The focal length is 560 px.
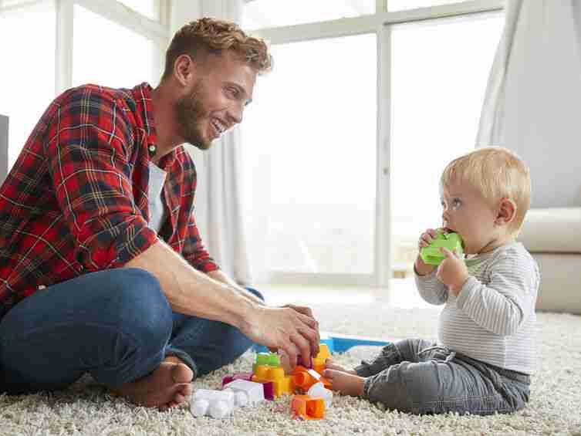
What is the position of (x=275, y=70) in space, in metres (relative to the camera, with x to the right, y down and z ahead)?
(-0.11, -1.15, 4.35)

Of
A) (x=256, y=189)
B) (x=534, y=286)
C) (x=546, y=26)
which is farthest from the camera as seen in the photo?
(x=256, y=189)

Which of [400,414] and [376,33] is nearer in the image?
[400,414]

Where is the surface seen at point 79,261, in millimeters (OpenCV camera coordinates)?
(-371, 76, 972)

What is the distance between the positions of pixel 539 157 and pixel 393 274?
1.47 m

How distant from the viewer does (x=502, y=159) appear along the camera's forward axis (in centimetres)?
107

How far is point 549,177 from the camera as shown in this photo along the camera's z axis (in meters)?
3.56

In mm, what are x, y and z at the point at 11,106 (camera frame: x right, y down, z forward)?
(-1524, -610, 3015)

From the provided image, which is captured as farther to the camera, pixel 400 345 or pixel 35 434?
pixel 400 345

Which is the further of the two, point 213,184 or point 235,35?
point 213,184

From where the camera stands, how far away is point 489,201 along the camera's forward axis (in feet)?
3.49

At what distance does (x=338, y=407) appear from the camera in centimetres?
102

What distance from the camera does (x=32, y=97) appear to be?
316 cm

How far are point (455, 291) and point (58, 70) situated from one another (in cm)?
301

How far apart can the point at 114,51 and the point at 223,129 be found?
2848 mm

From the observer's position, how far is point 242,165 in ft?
13.4

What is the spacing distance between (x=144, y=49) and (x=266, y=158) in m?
1.21

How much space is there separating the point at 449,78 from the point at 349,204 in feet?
3.81

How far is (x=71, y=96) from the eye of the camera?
3.25 ft

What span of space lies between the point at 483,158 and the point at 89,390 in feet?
2.94

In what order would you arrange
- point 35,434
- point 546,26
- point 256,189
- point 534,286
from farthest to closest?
point 256,189 → point 546,26 → point 534,286 → point 35,434

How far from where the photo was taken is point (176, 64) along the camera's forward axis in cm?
125

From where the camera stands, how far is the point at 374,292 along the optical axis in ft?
11.6
